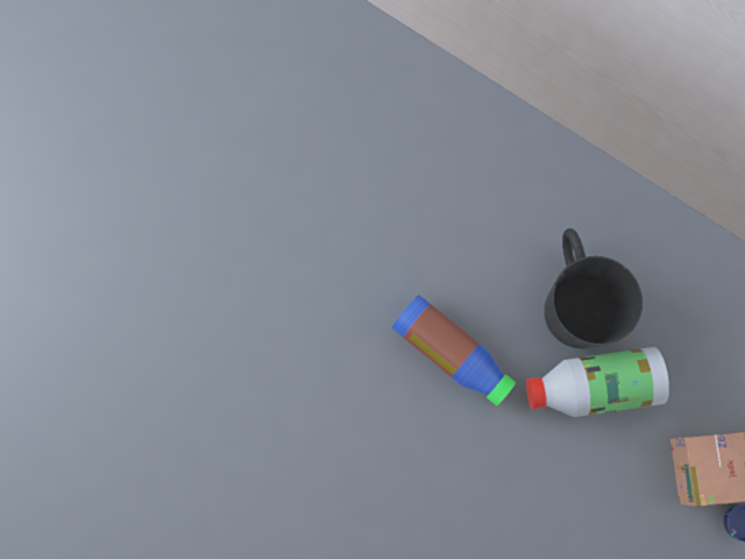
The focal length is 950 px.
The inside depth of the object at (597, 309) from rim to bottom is 7.3 cm.
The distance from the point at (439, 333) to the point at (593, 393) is 15.8 cm.
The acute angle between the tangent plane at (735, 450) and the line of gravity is 90 degrees.
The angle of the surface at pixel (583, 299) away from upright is 90 degrees.
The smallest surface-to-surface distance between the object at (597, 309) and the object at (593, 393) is 0.8 cm.
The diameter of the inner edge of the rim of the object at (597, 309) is 8.3 cm.
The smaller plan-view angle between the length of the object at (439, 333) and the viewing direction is 51 degrees.
